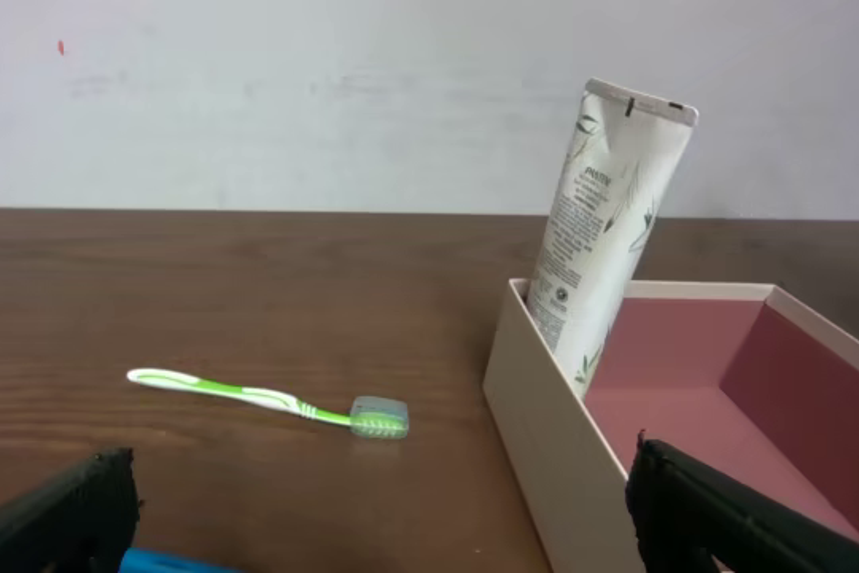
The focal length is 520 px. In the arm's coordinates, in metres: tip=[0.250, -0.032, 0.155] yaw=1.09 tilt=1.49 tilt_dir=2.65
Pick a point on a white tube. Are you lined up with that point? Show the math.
White tube: at (632, 128)
Where the gripper would land if lowered vertically: below the image
Error right in the image ≈ 0.119 m
Error up in the image ≈ 0.179 m
Image right, in the arm's axes = (cos(yaw), sin(yaw)) = (cos(1.09), sin(1.09)) = (0.462, 0.887)
Image up, in the arm's axes = (-sin(yaw), cos(yaw)) = (-0.887, 0.462)
Move = error right × image right + error up × image up = 0.119 × (0.462, 0.887) + 0.179 × (-0.887, 0.462) = (-0.104, 0.188) m
Goal = tip + move = (0.250, -0.032) + (-0.104, 0.188) = (0.146, 0.156) m
Distance to move = √((-0.104)² + 0.188²) = 0.215 m
Lined up (within 0.02 m)? 0.215 ≥ 0.02, so no
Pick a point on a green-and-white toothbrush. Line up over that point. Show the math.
Green-and-white toothbrush: at (377, 420)
Where the gripper would land if lowered vertically: below the image
Error right in the image ≈ 0.019 m
Error up in the image ≈ 0.168 m
Image right, in the arm's axes = (cos(yaw), sin(yaw)) = (cos(1.09), sin(1.09)) = (0.462, 0.887)
Image up, in the arm's axes = (-sin(yaw), cos(yaw)) = (-0.887, 0.462)
Move = error right × image right + error up × image up = 0.019 × (0.462, 0.887) + 0.168 × (-0.887, 0.462) = (-0.140, 0.094) m
Goal = tip + move = (0.250, -0.032) + (-0.140, 0.094) = (0.110, 0.062) m
Distance to move = √((-0.140)² + 0.094²) = 0.169 m
Lined up to begin with (within 0.02 m)? 0.169 ≥ 0.02, so no
